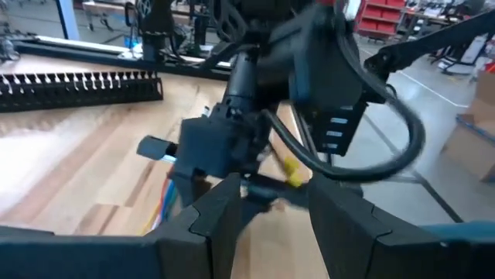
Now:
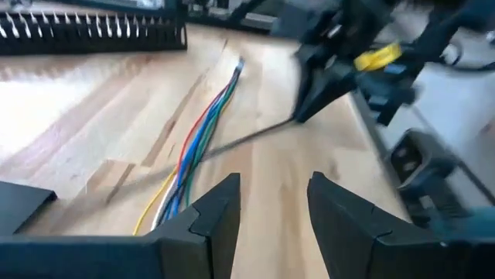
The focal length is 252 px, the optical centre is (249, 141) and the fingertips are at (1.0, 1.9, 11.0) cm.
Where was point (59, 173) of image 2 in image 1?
[55, 216]
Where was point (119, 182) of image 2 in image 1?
[106, 221]
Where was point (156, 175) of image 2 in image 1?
[137, 214]
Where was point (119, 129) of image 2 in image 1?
[104, 176]
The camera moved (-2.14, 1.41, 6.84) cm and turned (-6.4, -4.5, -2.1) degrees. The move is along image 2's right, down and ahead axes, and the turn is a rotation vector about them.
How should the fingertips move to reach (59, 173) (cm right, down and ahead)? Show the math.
Match in image 1: (55, 216)
Lens distortion: small
Without the rotation = (55, 216) rotated by (6.4, 4.5, 2.1) degrees = (87, 177)
Disparity in x = 87 - 59 = 28 px
Pixels from centre = 87 - 249 = -162 px
Depth = (focal length · move right - pixels from centre · move ahead) / disparity = (252 · (-2.14) - (-162) · 6.84) / 28 = (-539.28 - (-1108.08)) / 28 = 568.8 / 28 = 20.3 cm
Right of the camera ≈ -15.5 cm
Down from the camera ≈ 2.6 cm
From the fingertips = (right, down, depth) - fingertips = (-15.5, 2.6, 20.3) - (1.0, 1.9, 11.0) = (-16.5, 0.7, 9.3) cm
Between the fingers? no
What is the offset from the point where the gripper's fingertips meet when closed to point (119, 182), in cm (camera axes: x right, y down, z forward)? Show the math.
Match in image 1: (106, 221)
Lens distortion: small
Without the rotation = (106, 221) rotated by (6.4, 4.5, 2.1) degrees = (132, 184)
Disparity in x = 132 - 119 = 13 px
Pixels from centre = 132 - 249 = -117 px
Depth = (focal length · move right - pixels from centre · move ahead) / disparity = (252 · (-2.14) - (-117) · 6.84) / 13 = (-539.28 - (-800.28)) / 13 = 261 / 13 = 20.1 cm
Right of the camera = (x - centre x) · depth / focal length = (119 - 249) · 20.1 / 252 = -10.4 cm
Down from the camera = (y - centre y) · depth / focal length = (182 - 141) · 20.1 / 252 = 3.3 cm
From the fingertips = (right, down, depth) - fingertips = (-10.4, 3.3, 20.1) - (1.0, 1.9, 11.0) = (-11.4, 1.4, 9.1) cm
Between the fingers? no
